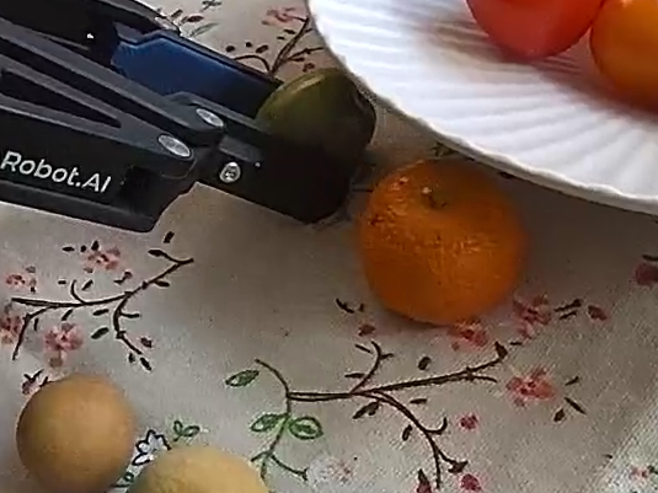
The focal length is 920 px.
Is a gripper opening of 20 mm too small to fit around the orange at [440, 232]? True or false?
True
Toward which side of the image, left or right, must the orange at [440, 232] move to be horizontally centred?
Left
